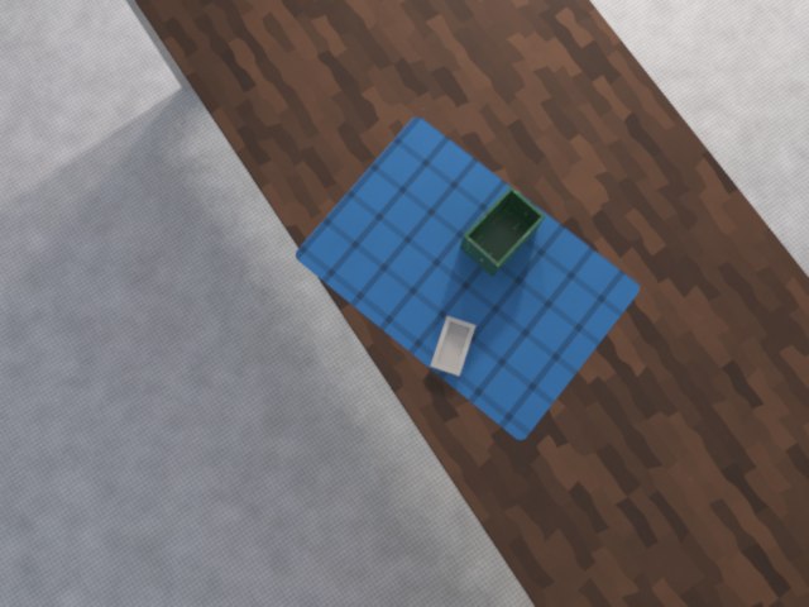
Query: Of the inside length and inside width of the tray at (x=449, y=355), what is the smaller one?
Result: 3.0cm.
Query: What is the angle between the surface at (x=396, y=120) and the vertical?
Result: 90°.
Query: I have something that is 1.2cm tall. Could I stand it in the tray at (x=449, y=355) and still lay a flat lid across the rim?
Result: No.
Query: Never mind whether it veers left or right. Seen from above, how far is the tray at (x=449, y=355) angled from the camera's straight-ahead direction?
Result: 19°.
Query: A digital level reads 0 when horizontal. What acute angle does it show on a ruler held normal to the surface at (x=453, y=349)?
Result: 89°.
